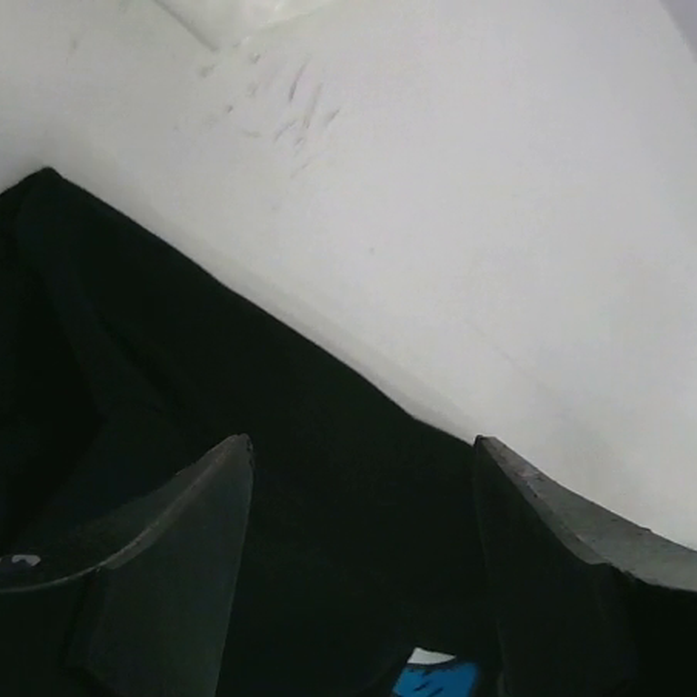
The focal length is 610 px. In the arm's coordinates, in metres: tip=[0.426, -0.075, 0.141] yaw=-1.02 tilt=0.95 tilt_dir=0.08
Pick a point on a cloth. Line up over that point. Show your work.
Cloth: pixel (50, 343)
Where the gripper would land: (215, 403)
Gap right in the picture ≈ -0.058 m
Gap up in the picture ≈ 0.025 m
Picture right, in the arm's axes = (cos(yaw), sin(yaw)) = (cos(-1.02), sin(-1.02)) = (0.523, -0.852)
Picture up, in the arm's axes = (-sin(yaw), cos(yaw)) = (0.852, 0.523)
Move = gap right × picture right + gap up × picture up = -0.058 × (0.523, -0.852) + 0.025 × (0.852, 0.523) = (-0.009, 0.062) m
Target = tip + move = (0.426, -0.075) + (-0.009, 0.062) = (0.417, -0.013) m
Distance to move = √((-0.009)² + 0.062²) = 0.063 m
Lined up to begin with (within 0.02 m)? 0.063 ≥ 0.02, so no
